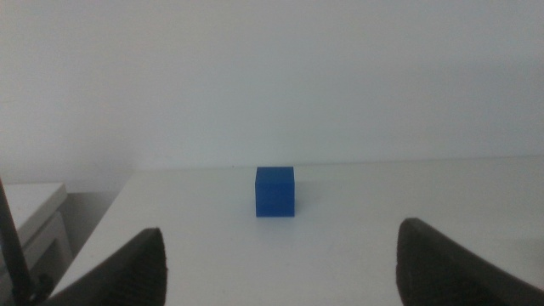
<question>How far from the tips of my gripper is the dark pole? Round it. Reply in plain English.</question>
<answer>approx 16 inches</answer>
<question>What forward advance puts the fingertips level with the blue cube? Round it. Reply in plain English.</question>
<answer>About 14 inches, forward only.</answer>
